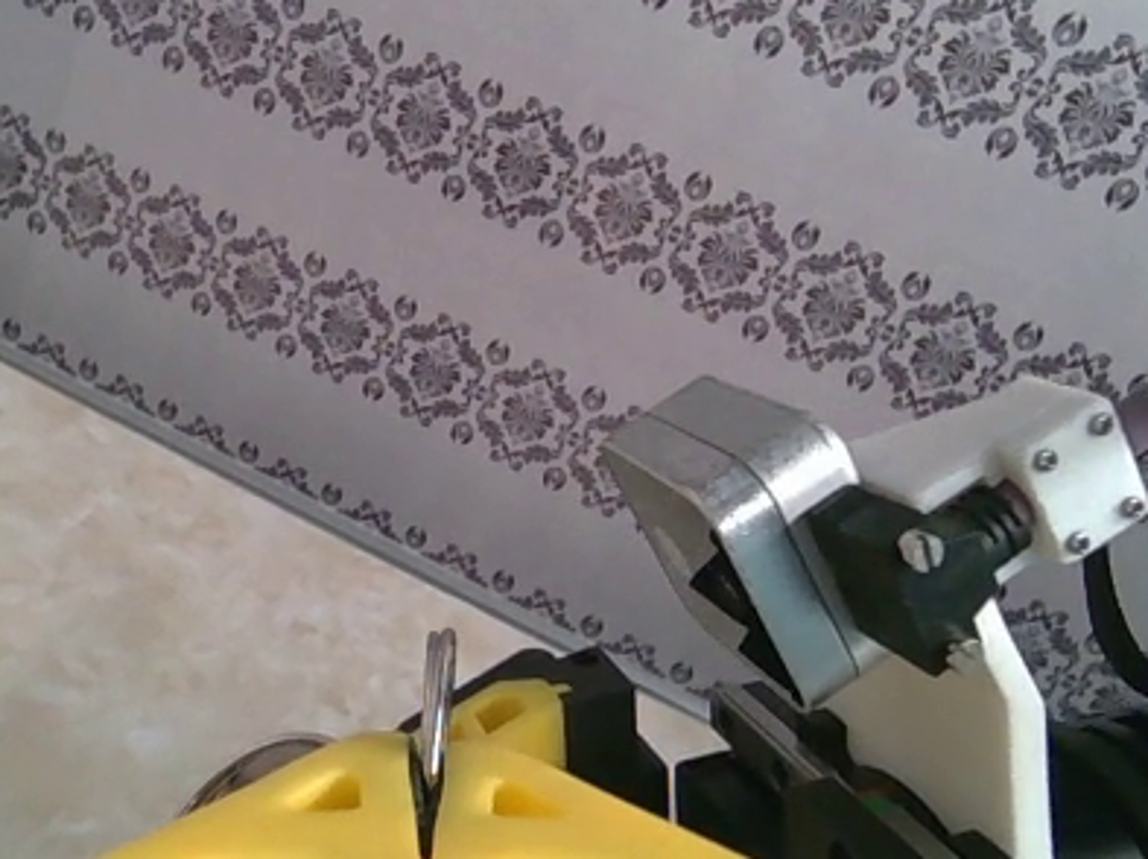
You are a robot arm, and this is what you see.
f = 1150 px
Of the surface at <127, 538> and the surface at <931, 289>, the surface at <127, 538> is lower.
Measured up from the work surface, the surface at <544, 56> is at 26 centimeters.
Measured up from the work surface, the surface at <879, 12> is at 34 centimeters.
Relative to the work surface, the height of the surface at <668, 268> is 19 centimeters.
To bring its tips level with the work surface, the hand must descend 28 centimeters.
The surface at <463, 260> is 14 centimeters above the work surface.
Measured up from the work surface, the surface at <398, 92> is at 21 centimeters.
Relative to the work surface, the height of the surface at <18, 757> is 0 centimeters.
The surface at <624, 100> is 26 centimeters above the work surface.
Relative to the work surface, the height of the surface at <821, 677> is 27 centimeters.
